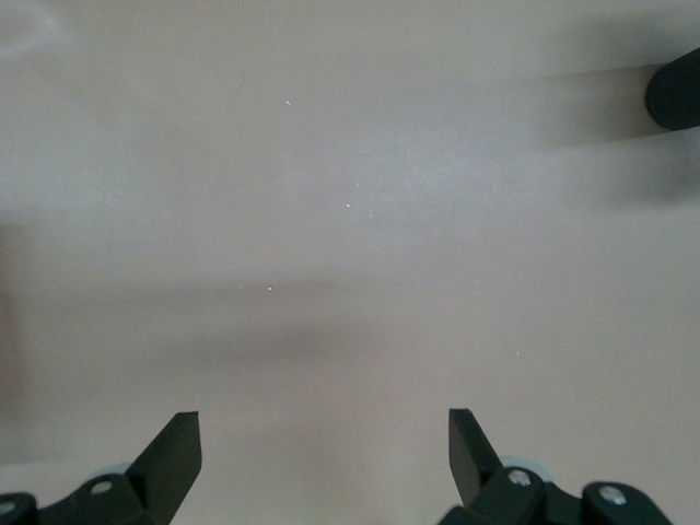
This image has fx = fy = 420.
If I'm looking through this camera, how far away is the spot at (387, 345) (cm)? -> 65.2
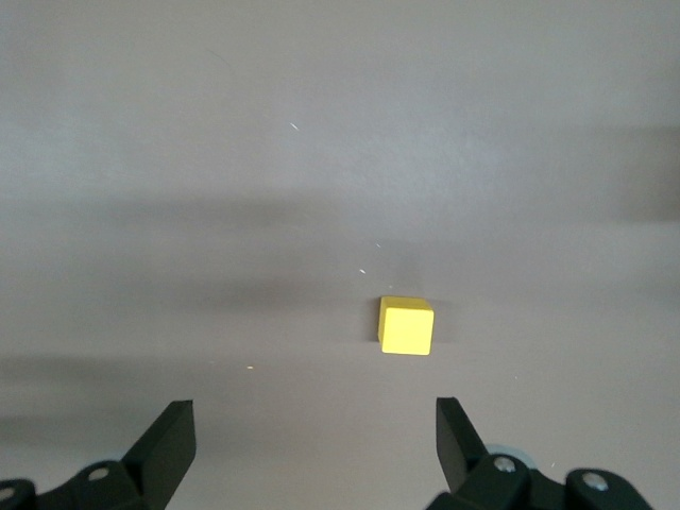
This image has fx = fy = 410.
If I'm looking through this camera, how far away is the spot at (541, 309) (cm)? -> 46.4
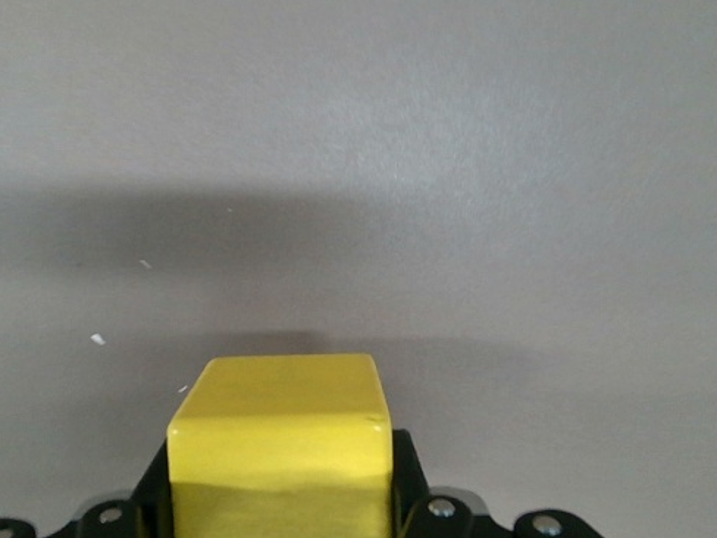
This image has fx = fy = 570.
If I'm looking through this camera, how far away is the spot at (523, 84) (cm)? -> 20.0
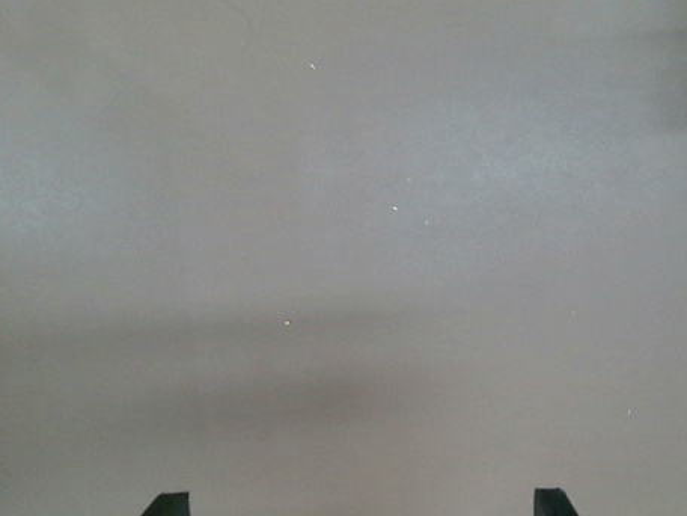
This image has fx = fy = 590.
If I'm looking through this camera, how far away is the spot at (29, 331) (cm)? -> 69.2
